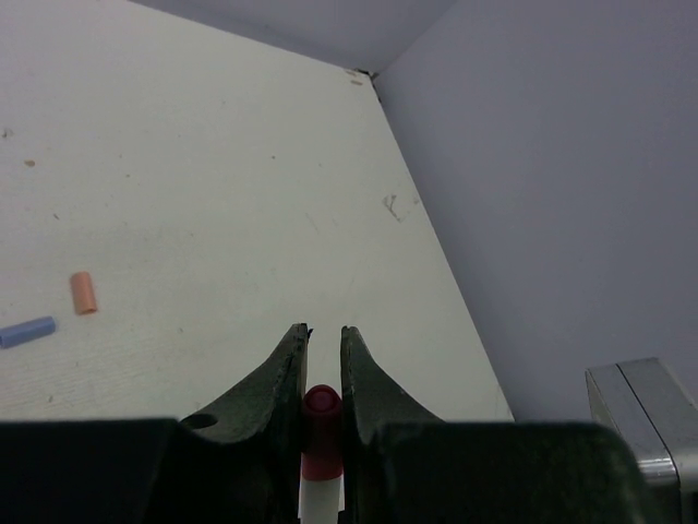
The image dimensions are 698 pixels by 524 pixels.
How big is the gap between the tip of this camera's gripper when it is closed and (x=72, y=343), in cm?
25.1

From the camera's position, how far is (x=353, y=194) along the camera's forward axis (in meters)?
0.60

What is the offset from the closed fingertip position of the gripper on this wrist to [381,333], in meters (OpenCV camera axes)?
(0.040, 0.060, 0.378)

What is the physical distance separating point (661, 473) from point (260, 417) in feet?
0.34

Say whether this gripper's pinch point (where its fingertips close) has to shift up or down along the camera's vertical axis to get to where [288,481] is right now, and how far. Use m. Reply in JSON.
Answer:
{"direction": "down", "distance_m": 0.019}

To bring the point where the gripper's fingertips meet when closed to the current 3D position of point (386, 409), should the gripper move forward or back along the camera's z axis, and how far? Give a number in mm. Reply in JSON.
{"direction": "back", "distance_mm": 68}

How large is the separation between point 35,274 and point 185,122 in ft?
0.72

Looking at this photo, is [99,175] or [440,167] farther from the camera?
[440,167]

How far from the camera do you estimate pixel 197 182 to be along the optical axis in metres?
0.43

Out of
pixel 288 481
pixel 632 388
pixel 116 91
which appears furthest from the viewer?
pixel 116 91

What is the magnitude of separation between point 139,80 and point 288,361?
1.420 ft

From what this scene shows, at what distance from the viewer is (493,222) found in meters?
0.69

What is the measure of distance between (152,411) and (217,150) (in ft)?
0.90

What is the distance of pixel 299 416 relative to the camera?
0.344 feet

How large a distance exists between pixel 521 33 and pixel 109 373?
689 millimetres

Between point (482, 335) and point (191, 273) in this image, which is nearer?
point (191, 273)

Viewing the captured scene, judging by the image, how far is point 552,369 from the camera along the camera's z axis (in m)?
0.66

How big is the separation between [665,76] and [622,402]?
1.902 feet

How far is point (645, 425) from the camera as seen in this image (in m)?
0.12

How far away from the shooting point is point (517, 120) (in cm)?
65.1

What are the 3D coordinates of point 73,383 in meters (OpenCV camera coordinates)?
(-0.197, 0.083, 0.293)

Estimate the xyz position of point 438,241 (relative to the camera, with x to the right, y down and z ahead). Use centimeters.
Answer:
(14.1, -4.0, 72.1)

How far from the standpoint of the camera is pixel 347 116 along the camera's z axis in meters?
0.66

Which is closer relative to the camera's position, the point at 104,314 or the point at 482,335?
the point at 104,314

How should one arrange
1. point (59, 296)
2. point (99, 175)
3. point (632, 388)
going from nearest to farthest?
point (632, 388) → point (59, 296) → point (99, 175)

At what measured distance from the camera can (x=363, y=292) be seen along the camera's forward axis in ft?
1.75

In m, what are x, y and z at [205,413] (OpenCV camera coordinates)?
(-0.028, 0.028, 0.080)
